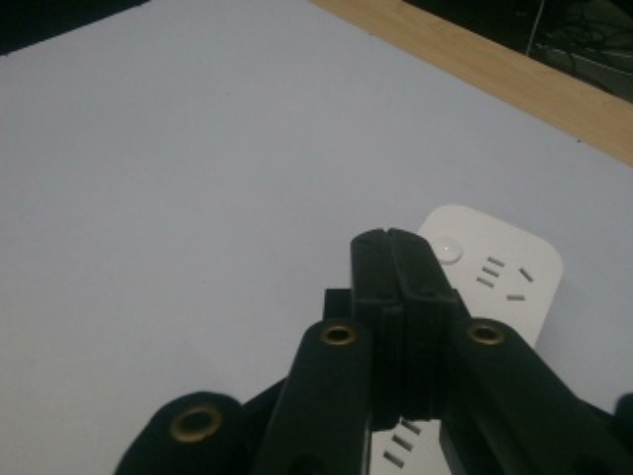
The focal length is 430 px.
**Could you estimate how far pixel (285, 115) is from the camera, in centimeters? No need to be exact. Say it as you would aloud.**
thirty-two centimetres

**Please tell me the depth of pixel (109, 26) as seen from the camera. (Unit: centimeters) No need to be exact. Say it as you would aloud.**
forty-two centimetres

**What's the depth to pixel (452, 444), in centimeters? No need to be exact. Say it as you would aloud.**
seven centimetres

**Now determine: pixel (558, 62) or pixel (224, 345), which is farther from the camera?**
pixel (558, 62)

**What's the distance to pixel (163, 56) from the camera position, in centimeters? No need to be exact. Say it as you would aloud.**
thirty-eight centimetres

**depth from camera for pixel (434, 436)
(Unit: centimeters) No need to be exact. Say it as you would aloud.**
fifteen centimetres

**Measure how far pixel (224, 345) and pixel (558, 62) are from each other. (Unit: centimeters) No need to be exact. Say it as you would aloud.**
one hundred seventy-two centimetres

